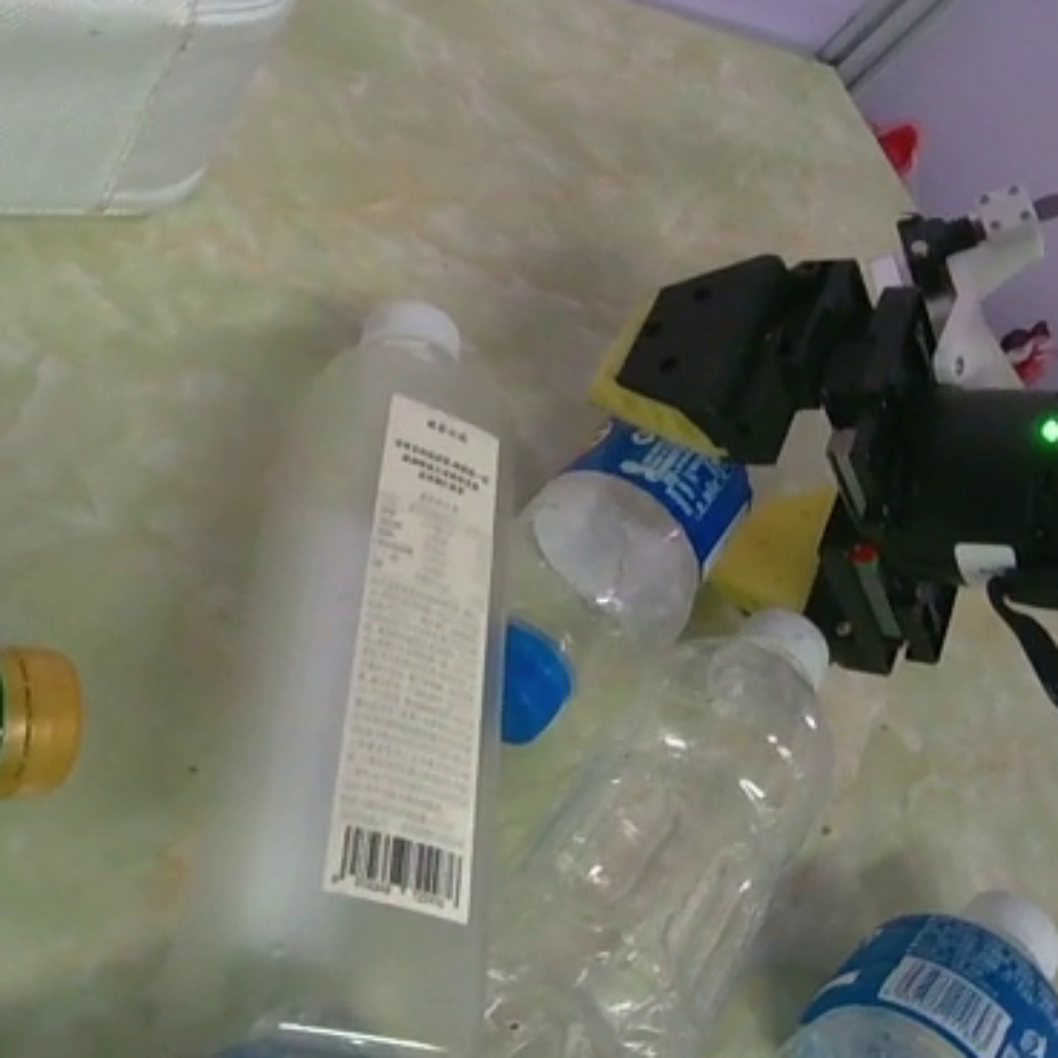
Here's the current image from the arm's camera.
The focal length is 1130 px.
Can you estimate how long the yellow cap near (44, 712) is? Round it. 3 centimetres.
